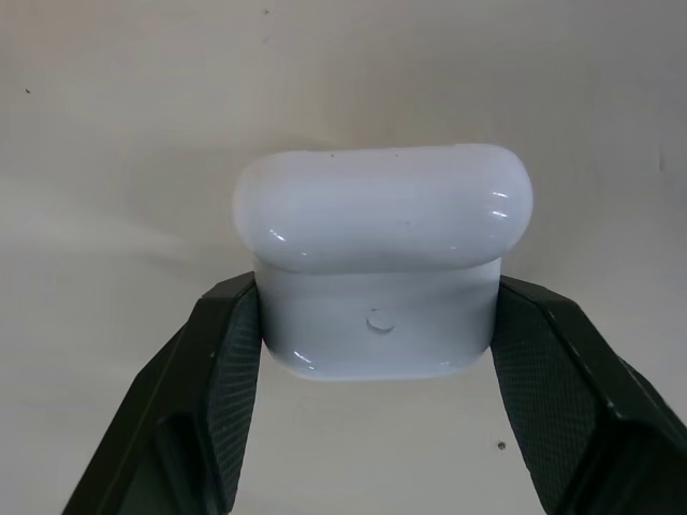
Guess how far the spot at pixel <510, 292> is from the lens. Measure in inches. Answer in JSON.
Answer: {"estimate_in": 3}
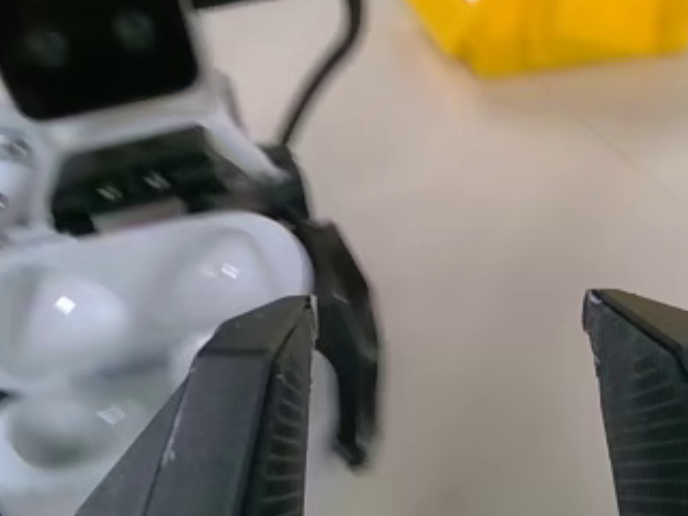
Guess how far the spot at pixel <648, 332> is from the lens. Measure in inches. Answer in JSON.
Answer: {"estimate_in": 3}
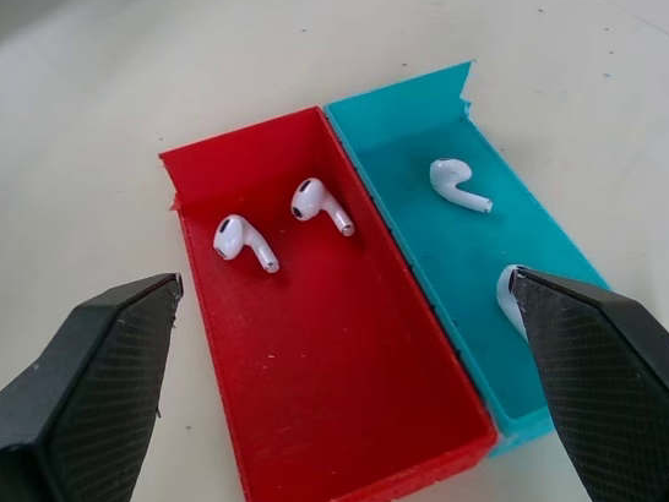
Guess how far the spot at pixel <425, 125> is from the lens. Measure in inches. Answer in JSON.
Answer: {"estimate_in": 10}
